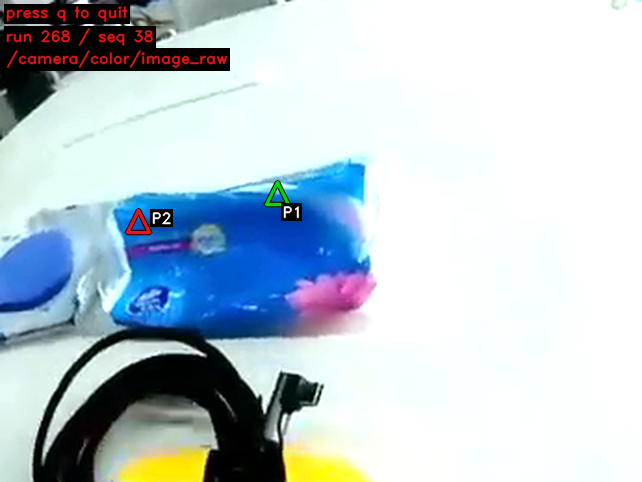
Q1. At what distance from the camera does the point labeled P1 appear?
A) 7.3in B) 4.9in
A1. A

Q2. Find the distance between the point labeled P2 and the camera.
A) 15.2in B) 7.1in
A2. B

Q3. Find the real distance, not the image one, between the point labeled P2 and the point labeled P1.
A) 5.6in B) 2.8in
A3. B

